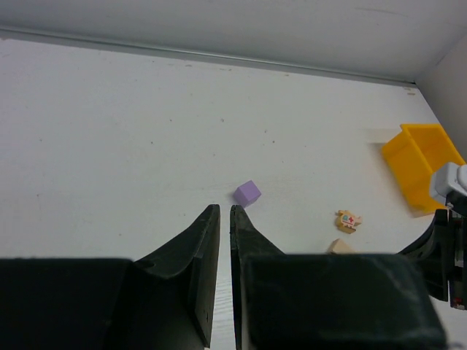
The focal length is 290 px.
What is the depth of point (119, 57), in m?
0.534
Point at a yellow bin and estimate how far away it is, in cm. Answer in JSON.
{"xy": [414, 163], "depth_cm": 54.6}
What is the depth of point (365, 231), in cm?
49.1
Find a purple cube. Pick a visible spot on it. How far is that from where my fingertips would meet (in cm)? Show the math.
Where the fingertips would meet: at (224, 210), depth ≈ 14.9 cm
Purple cube: at (246, 193), depth ≈ 43.0 cm
Forward = object depth − fingertip depth = 43.0 − 14.9 = 28.1 cm
Right of the fingertips ≈ 2.3 cm
Down from the fingertips ≈ 0.5 cm
Straight-line distance = √(forward² + right² + down²) = √(28.1² + 2.3² + 0.5²) = 28.2 cm
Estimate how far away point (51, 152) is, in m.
0.408
